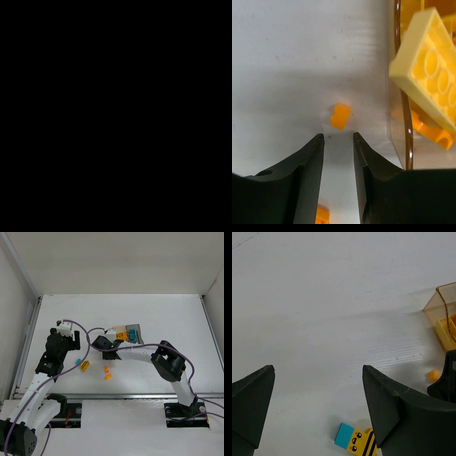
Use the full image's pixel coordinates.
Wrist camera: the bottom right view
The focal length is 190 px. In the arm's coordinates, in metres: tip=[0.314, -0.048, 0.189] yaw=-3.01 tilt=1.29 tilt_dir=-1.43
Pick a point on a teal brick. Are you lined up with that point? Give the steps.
Teal brick: pixel (343, 433)
Spot straight below the gripper: (327, 399)
Gap right in the picture ~ 0.022 m
Gap up in the picture ~ -0.052 m
Picture right, in the arm's axes = (cos(yaw), sin(yaw)) = (cos(-3.01), sin(-3.01)) = (-0.991, -0.131)
Picture up, in the arm's axes = (-sin(yaw), cos(yaw)) = (0.131, -0.991)
Move = gap right * picture right + gap up * picture up = 0.022 * (-0.991, -0.131) + (-0.052) * (0.131, -0.991) = (-0.029, 0.049) m
Goal = tip + move = (0.314, -0.048) + (-0.029, 0.049) = (0.285, 0.001) m
Distance to move = sqrt((-0.029)**2 + 0.049**2) = 0.057 m
Lined up (within 0.02 m)? 0.057 >= 0.02, so no
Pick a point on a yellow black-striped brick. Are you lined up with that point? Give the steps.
Yellow black-striped brick: pixel (363, 444)
Spot straight below the gripper: (327, 399)
Gap right in the picture ~ 0.051 m
Gap up in the picture ~ -0.067 m
Picture right, in the arm's axes = (cos(yaw), sin(yaw)) = (cos(-3.01), sin(-3.01)) = (-0.991, -0.131)
Picture up, in the arm's axes = (-sin(yaw), cos(yaw)) = (0.131, -0.991)
Move = gap right * picture right + gap up * picture up = 0.051 * (-0.991, -0.131) + (-0.067) * (0.131, -0.991) = (-0.059, 0.060) m
Goal = tip + move = (0.314, -0.048) + (-0.059, 0.060) = (0.255, 0.012) m
Distance to move = sqrt((-0.059)**2 + 0.060**2) = 0.084 m
Lined up (within 0.02 m)? 0.084 >= 0.02, so no
